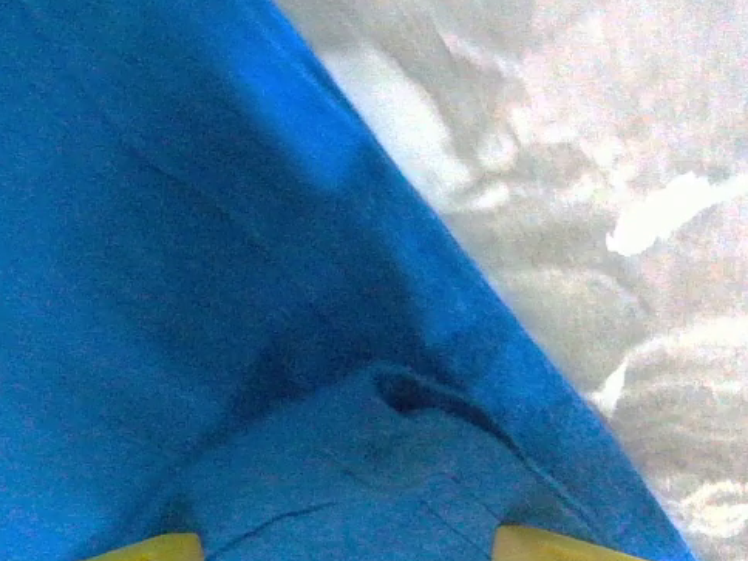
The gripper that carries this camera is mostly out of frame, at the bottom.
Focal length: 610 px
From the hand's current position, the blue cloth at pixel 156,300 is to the left.
